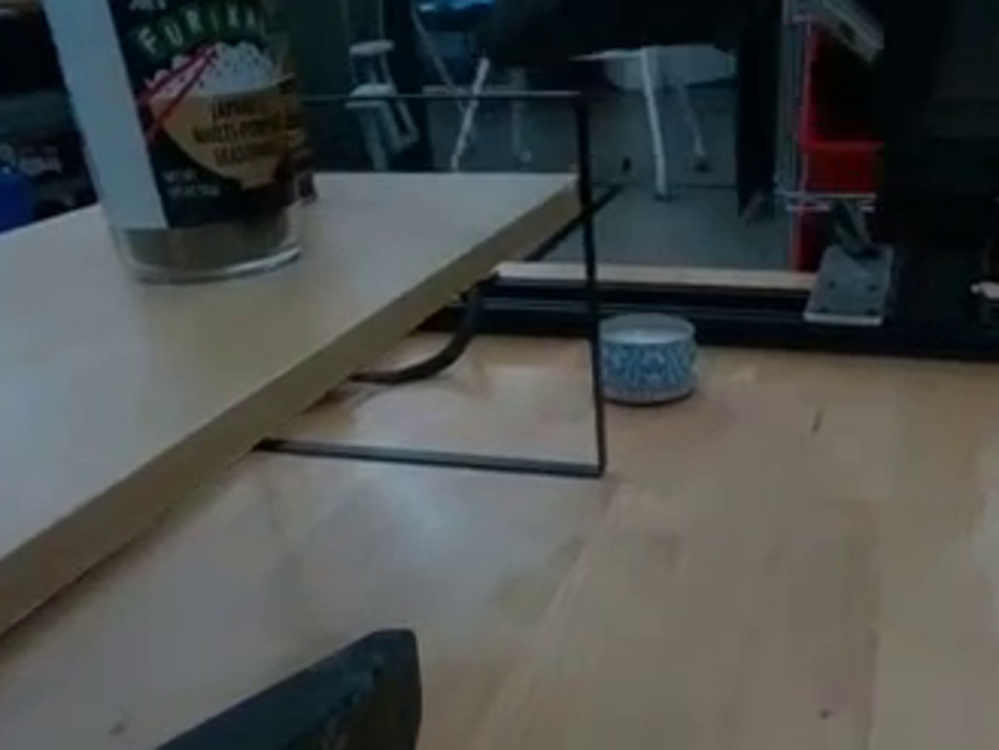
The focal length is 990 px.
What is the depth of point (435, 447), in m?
0.545
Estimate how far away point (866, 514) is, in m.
0.462
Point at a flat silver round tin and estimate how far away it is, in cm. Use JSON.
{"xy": [648, 359], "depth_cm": 57.3}
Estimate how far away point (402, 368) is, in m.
0.642
